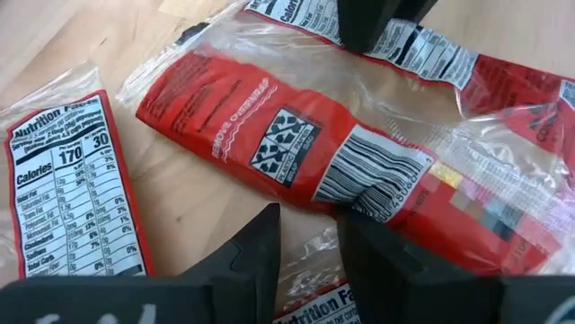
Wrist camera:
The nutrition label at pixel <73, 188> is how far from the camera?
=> The nutrition label at pixel <73, 188> sits about 10.7 cm away.
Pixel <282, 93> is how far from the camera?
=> Pixel <282, 93> sits about 10.3 cm away.
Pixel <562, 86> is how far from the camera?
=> Pixel <562, 86> sits about 10.0 cm away.
